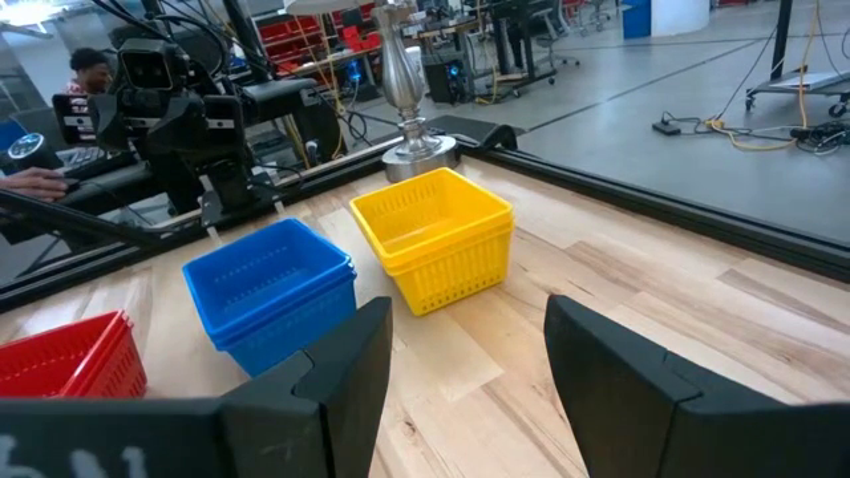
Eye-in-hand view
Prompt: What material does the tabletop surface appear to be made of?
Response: The tabletop surface appears to be made of light-coloured wood.

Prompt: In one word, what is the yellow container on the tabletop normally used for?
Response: Storage

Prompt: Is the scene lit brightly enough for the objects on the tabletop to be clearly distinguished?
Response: Yes, the scene is well lit and the objects on the tabletop are clearly distinguishable.

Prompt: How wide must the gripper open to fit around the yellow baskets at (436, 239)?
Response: approximately 11.7 centimeters

